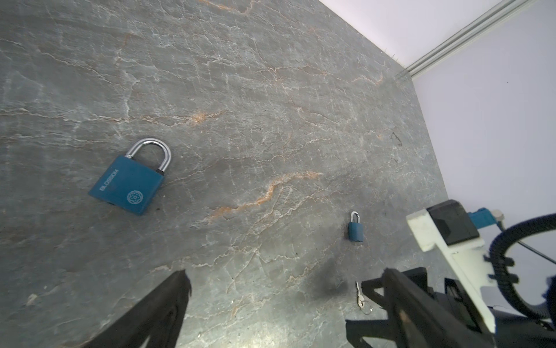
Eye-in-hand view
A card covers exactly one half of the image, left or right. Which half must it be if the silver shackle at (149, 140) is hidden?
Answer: Left.
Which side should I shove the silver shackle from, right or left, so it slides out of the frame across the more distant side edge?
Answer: Left.
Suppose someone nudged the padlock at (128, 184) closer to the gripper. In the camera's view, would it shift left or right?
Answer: Right.
